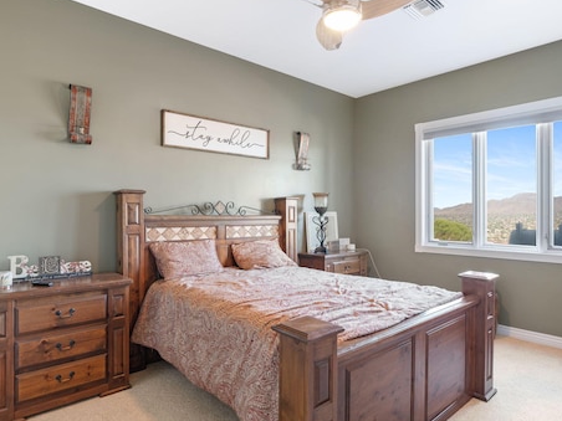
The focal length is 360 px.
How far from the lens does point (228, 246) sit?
3.66 m

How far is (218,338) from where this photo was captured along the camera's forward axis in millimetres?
2045

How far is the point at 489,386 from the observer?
248 centimetres

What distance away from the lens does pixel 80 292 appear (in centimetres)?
247

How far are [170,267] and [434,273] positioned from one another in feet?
10.5

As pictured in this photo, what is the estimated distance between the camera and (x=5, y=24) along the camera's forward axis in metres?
2.66

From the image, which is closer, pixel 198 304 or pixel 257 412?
pixel 257 412

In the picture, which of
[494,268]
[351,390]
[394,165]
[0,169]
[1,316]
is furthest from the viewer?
[394,165]

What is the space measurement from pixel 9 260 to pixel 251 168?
7.75ft

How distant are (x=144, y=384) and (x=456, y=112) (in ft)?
14.0

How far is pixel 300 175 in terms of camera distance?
15.1 ft

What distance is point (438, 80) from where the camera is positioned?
14.3ft

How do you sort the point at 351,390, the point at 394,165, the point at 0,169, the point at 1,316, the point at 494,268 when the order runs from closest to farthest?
the point at 351,390 < the point at 1,316 < the point at 0,169 < the point at 494,268 < the point at 394,165

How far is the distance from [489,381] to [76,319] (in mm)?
2926

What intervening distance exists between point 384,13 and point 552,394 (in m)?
2.94

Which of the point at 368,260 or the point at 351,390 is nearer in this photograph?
the point at 351,390

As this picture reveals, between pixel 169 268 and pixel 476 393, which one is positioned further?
pixel 169 268

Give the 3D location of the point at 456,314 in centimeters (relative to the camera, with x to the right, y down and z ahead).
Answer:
(114, 67, 225)

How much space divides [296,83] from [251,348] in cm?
362

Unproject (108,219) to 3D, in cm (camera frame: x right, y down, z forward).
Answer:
(-147, 8, 308)

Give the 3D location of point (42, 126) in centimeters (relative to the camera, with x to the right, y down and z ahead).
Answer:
(-183, -65, 279)

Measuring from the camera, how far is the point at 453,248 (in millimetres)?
4234

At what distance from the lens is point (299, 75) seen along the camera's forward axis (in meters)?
4.45
